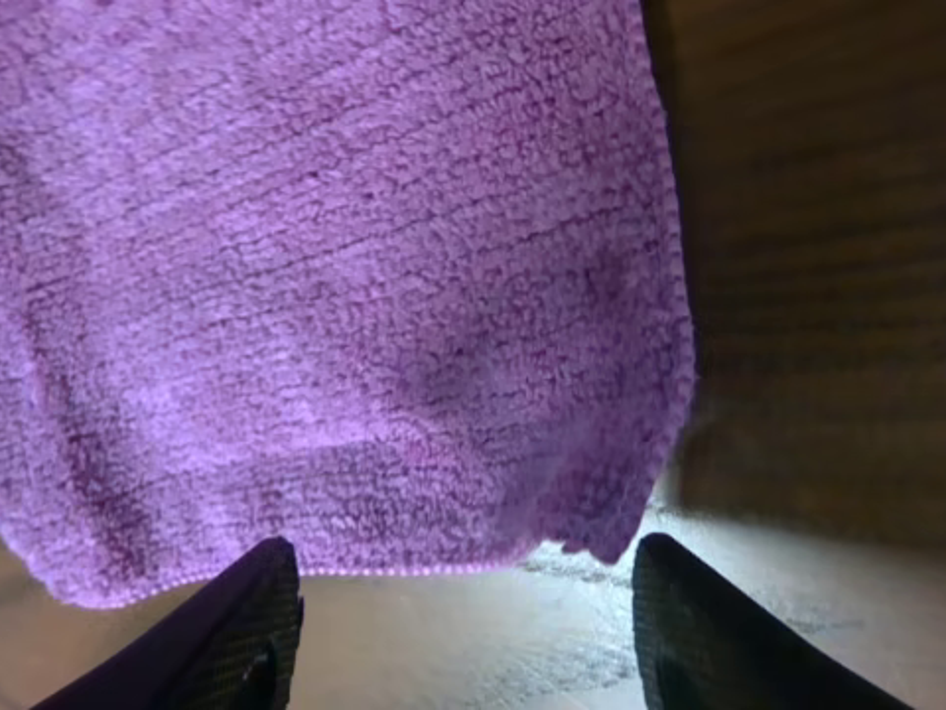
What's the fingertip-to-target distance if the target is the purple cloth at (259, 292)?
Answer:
6.8 cm
